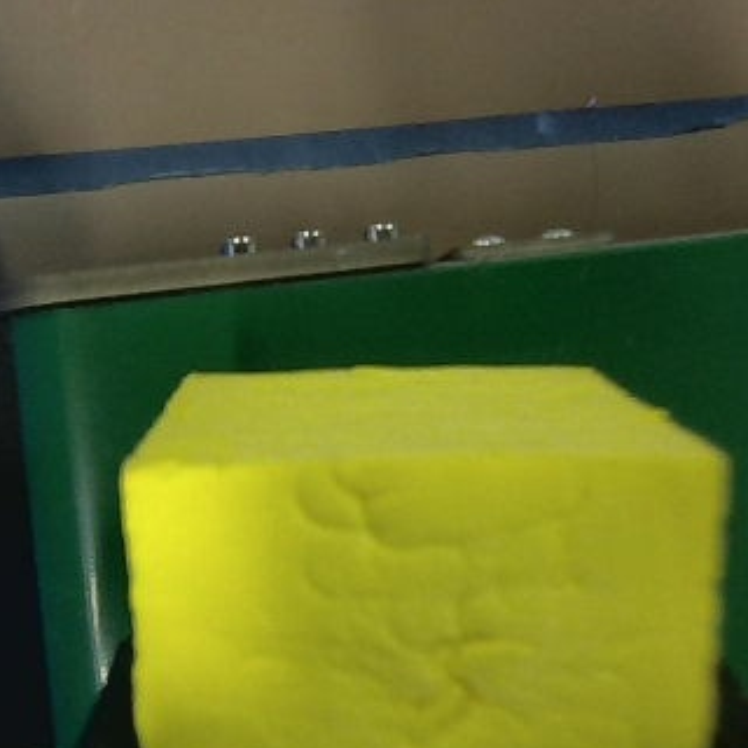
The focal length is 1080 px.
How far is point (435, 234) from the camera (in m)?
0.281
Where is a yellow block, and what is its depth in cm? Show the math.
Location: (424, 587)
Edge pixels: (134, 611), (718, 611)
Size in pixels = 718 − 134 = 584 px
Actual size ≈ 6.4 cm
Distance from the camera = focal length × actual size / size in pixels = 1080 × 6.4 / 584 = 11.8 cm
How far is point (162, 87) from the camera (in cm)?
27.5
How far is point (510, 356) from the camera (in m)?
0.205
